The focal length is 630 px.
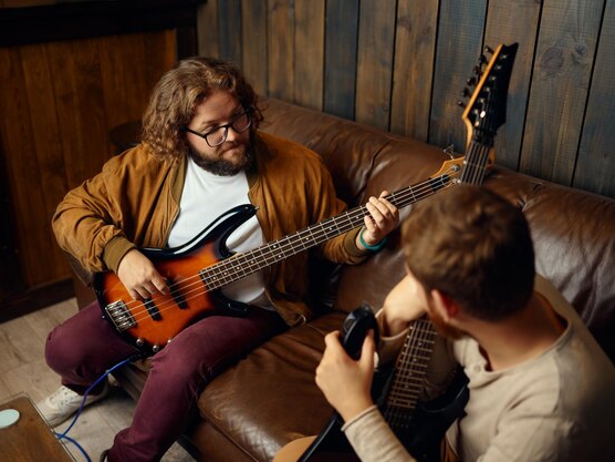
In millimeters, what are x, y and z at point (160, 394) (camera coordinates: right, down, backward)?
(-361, 403, -1553)

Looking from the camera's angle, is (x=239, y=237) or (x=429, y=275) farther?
(x=239, y=237)

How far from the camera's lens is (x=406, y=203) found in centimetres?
160

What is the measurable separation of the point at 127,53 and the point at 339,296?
1.42 metres

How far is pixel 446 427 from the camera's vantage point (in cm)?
119

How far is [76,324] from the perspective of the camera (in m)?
1.81

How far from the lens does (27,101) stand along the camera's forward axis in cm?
235

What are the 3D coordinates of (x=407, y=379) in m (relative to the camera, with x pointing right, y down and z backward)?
(0.18, 0.27, -1.14)

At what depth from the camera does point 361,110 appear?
7.11 ft

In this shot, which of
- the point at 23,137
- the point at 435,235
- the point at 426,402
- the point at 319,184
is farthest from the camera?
the point at 23,137

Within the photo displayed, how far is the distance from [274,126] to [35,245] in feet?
3.75

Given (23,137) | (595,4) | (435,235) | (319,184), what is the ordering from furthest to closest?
(23,137) → (319,184) → (595,4) → (435,235)

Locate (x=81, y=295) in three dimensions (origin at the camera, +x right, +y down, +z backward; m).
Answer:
(-0.74, 0.21, -2.06)

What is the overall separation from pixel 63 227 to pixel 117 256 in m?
0.24

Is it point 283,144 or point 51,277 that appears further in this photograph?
point 51,277

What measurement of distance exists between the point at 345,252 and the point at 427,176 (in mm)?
302

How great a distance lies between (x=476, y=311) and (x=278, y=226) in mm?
930

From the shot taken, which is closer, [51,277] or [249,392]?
[249,392]

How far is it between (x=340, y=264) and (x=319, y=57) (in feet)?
2.70

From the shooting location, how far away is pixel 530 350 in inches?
37.3

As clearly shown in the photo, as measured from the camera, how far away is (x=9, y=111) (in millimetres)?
2314

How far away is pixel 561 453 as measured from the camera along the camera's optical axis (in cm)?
90

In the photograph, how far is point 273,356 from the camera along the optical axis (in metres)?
1.64
